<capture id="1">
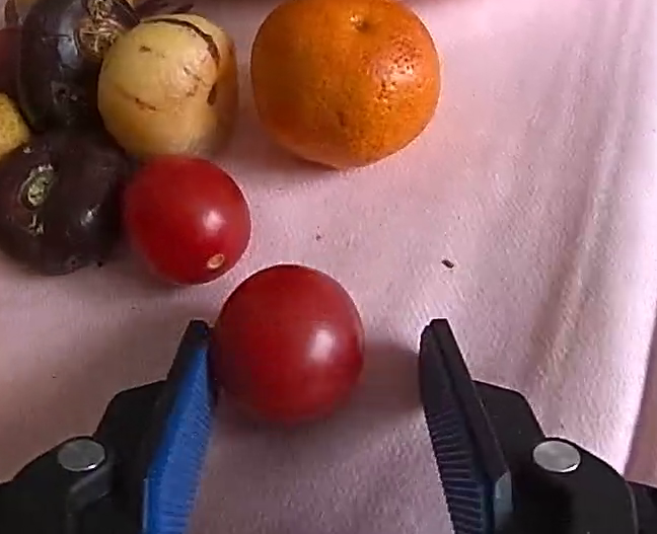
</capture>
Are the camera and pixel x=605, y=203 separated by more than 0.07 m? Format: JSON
{"answer": true}
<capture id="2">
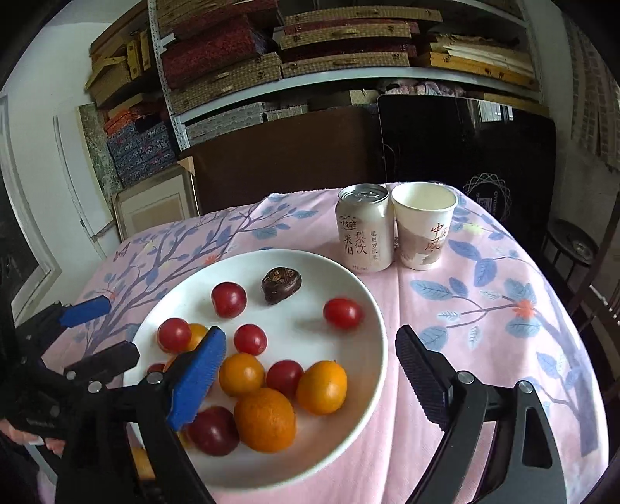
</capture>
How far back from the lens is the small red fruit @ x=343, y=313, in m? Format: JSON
{"answer_m": 0.195}
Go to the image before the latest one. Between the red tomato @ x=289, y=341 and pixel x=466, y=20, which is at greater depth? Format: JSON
{"answer": "pixel x=466, y=20"}
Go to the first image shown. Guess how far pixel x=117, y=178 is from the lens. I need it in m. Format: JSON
{"answer_m": 0.145}
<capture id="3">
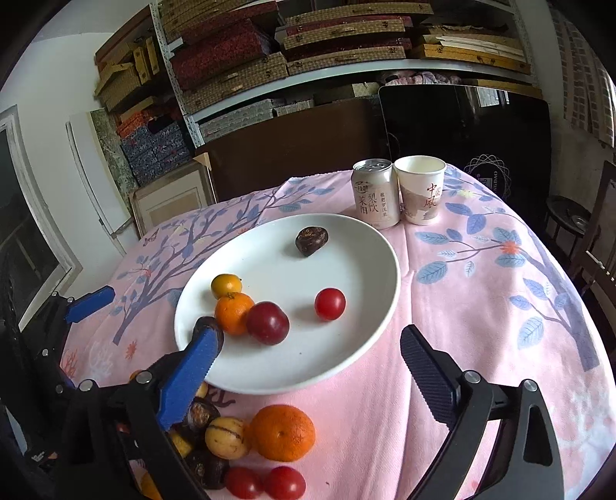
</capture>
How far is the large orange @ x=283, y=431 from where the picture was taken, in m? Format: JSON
{"answer_m": 0.126}
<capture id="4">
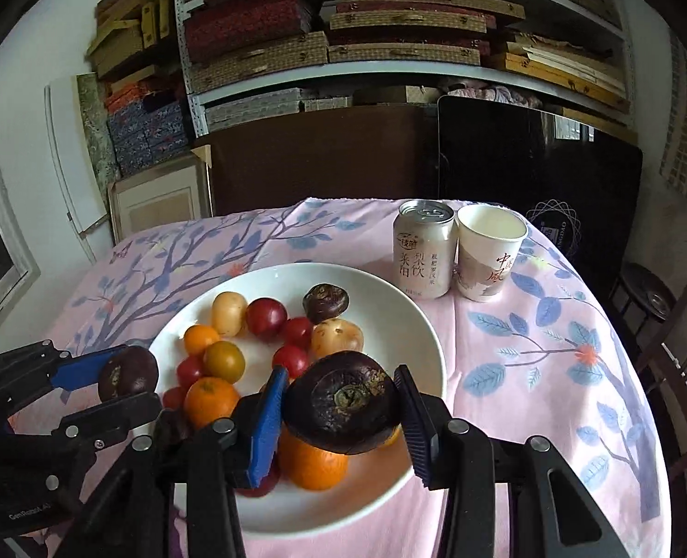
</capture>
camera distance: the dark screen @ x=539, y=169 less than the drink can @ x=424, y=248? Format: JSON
{"answer": false}
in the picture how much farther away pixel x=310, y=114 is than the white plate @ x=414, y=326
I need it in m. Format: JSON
{"answer_m": 0.665}
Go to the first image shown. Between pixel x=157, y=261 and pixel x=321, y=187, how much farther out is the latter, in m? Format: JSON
{"answer_m": 0.024}
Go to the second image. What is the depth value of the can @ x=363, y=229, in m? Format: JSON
{"answer_m": 0.234}
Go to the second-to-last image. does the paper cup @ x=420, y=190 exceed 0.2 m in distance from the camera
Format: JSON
{"answer": true}
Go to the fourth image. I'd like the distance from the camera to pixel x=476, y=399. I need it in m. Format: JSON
{"answer_m": 0.189}
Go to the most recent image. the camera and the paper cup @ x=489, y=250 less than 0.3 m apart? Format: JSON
{"answer": true}
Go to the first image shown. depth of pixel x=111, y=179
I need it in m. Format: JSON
{"answer_m": 0.143}
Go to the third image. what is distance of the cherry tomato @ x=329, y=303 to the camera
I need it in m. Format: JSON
{"answer_m": 0.213}
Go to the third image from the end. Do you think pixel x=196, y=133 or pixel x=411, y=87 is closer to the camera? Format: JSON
{"answer": "pixel x=411, y=87"}
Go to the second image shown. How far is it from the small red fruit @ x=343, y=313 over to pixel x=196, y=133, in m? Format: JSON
{"answer_m": 1.164}
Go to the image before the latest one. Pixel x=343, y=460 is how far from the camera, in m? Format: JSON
{"answer_m": 0.126}
